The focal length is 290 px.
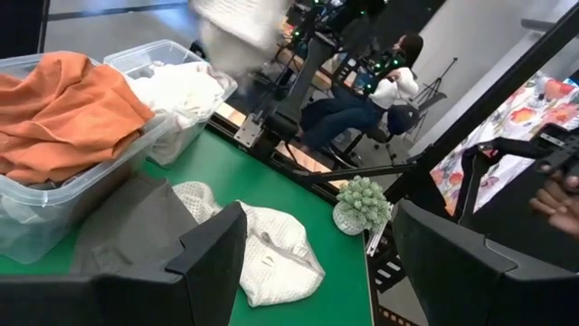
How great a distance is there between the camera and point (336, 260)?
0.730 meters

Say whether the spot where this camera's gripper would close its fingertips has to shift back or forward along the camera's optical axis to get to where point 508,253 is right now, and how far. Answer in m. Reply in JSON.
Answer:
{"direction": "back", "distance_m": 0.044}

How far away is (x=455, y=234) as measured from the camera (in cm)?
7.6

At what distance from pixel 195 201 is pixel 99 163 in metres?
0.209

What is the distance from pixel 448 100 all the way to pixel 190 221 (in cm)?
440.7

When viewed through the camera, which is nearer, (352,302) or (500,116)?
(352,302)

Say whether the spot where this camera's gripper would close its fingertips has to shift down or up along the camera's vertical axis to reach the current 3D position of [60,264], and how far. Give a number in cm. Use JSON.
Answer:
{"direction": "down", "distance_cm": 11.3}

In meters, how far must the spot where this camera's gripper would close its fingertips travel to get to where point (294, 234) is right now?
0.524

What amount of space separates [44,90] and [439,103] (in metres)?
4.521

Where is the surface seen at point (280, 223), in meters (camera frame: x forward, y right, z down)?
(0.622, -0.025, 0.121)

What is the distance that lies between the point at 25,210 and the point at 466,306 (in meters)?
0.402

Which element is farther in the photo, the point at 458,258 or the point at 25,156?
the point at 25,156

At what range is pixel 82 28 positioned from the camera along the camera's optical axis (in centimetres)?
218.7

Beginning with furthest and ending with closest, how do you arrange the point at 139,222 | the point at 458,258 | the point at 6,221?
the point at 139,222 → the point at 6,221 → the point at 458,258

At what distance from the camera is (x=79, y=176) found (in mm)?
339

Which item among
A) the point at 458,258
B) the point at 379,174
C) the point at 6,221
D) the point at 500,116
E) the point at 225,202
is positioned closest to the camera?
the point at 458,258

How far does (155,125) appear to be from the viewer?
0.464 metres

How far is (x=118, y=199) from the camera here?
1.551ft

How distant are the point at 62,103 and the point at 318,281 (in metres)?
0.517

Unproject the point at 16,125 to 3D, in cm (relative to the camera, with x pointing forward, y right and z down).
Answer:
(34.3, -32.6, -4.8)

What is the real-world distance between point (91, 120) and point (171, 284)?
38.0 centimetres

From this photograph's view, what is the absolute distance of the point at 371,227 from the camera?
0.843 meters

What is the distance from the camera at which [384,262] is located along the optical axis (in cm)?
90.1

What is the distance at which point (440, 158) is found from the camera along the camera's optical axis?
0.767m

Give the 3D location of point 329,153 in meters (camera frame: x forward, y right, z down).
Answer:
(2.863, 0.363, -0.121)

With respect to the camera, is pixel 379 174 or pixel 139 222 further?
pixel 379 174

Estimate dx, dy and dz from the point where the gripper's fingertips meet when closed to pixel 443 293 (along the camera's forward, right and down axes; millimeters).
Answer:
(-34, 29, 14)
